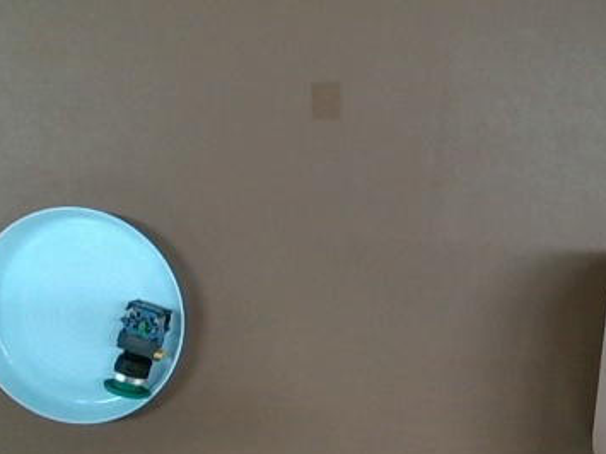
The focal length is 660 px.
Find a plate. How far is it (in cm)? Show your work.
Pixel: (57, 279)
Edges: (75, 207), (75, 422)
Span in the image = 422 - 207 = 215 px
True span ~ 18.4 cm
Distance = focal length * true span / span in the image = 660 * 18.4 / 215 = 56.5 cm
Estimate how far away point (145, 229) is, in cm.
55.6
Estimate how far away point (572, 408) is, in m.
0.567
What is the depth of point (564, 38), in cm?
51.6
